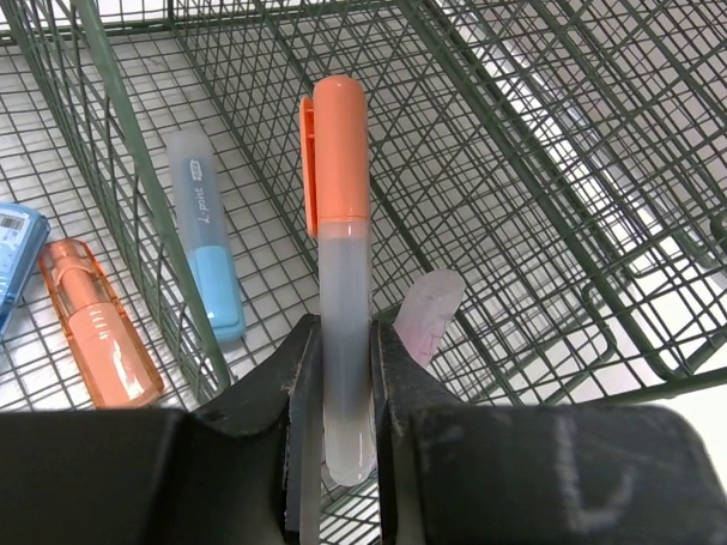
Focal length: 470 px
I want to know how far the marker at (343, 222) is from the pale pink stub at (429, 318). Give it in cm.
Roughly 4.7 centimeters.

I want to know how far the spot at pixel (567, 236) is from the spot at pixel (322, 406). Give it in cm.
Roughly 7.9 centimeters.

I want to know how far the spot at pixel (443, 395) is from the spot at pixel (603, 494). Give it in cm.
Roughly 5.7 centimeters.

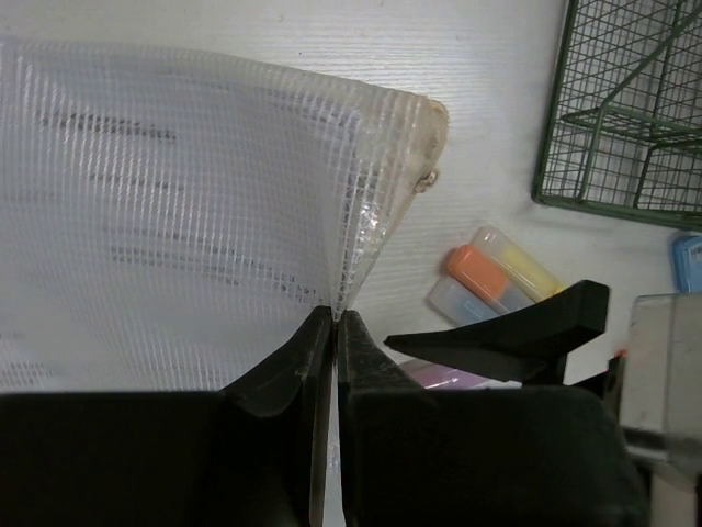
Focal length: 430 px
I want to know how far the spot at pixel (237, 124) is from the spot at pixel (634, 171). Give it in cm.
Roughly 30.6 centimeters.

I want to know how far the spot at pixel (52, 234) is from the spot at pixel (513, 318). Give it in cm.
Roughly 25.3 centimeters.

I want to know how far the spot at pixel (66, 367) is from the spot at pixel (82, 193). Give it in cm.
Roughly 10.4 centimeters.

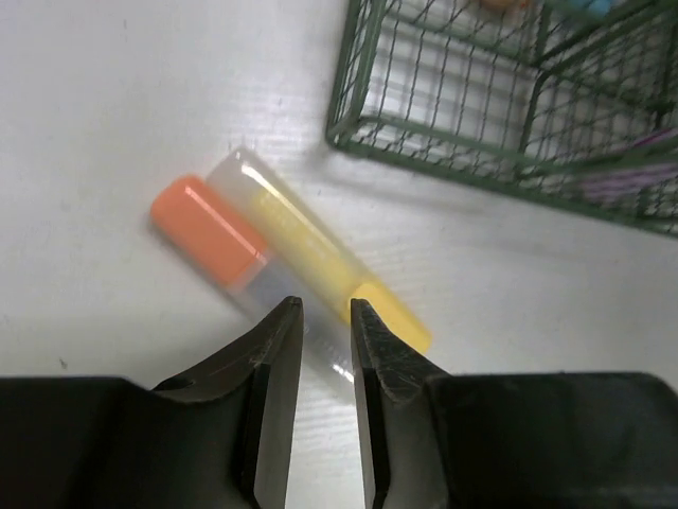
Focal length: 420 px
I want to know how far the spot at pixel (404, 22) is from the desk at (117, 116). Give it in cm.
Roughly 12.8 centimeters.

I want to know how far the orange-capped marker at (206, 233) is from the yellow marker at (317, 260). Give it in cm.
Roughly 4.5 centimeters.

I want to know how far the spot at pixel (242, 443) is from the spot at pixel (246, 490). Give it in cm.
Roughly 1.3 centimeters.

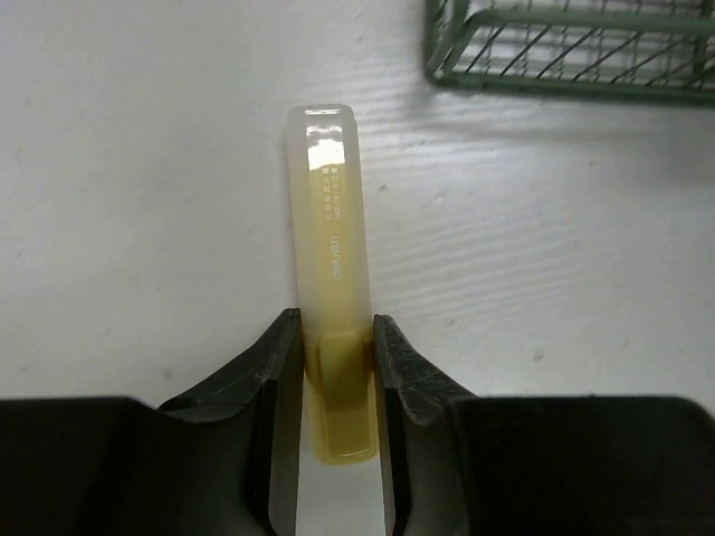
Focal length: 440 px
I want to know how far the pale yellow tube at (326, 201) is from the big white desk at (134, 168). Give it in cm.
Roughly 7.0 centimeters.

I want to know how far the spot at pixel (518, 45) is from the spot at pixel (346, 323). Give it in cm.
Roughly 11.4 centimeters.

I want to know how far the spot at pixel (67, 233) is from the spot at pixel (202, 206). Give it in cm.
Roughly 4.8 centimeters.

